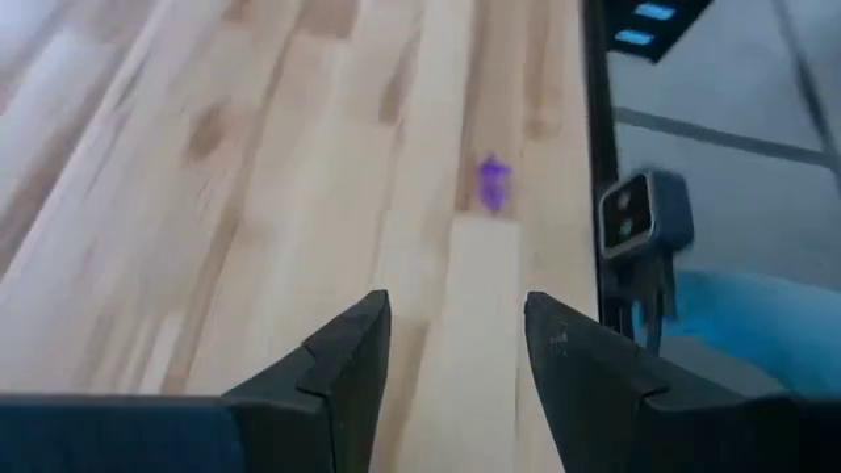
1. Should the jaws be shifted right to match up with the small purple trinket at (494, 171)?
Yes
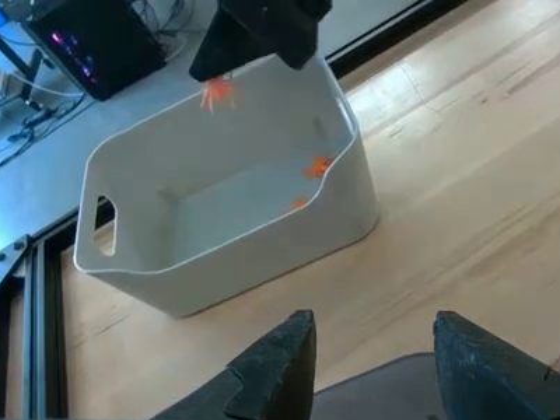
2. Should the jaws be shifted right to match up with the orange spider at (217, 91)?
No
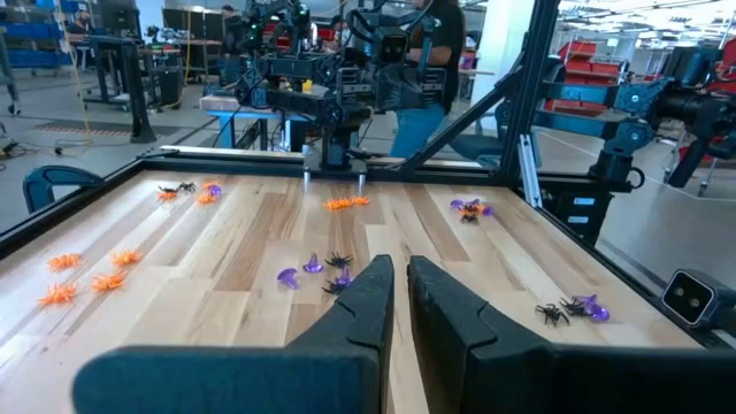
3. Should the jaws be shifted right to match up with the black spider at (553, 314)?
Yes
